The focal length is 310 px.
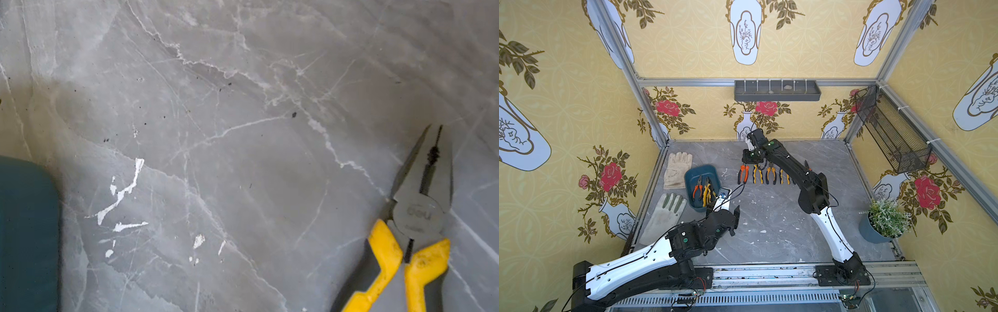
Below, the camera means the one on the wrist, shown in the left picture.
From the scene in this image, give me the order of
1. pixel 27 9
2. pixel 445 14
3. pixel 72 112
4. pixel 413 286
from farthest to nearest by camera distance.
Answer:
pixel 27 9 > pixel 72 112 > pixel 445 14 > pixel 413 286

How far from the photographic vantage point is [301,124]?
0.199m

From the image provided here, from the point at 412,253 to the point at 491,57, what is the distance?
10.2cm

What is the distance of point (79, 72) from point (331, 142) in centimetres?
20.1

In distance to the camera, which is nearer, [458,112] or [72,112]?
[458,112]

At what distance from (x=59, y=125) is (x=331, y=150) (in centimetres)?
21.2

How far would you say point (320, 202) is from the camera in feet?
0.635

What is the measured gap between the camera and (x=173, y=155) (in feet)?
0.700

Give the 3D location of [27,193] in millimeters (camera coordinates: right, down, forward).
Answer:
(-157, 25, 194)

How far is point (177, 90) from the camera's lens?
217 millimetres

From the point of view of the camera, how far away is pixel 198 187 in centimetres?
20.8

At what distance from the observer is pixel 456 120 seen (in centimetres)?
18.5

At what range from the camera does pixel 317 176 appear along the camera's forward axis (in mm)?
195

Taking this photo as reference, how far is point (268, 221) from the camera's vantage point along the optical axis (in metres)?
0.197

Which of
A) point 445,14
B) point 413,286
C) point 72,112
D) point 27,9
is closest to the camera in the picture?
point 413,286

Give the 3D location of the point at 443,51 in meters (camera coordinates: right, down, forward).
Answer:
(0.101, -0.052, 0.190)

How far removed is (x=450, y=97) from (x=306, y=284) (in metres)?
0.122

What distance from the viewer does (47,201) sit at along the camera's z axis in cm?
21.0

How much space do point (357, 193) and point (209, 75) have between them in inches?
4.58

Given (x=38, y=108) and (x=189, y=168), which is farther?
(x=38, y=108)

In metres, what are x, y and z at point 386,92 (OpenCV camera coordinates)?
(0.074, -0.033, 0.193)

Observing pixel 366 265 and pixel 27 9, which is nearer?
pixel 366 265

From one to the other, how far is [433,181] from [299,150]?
0.215 feet
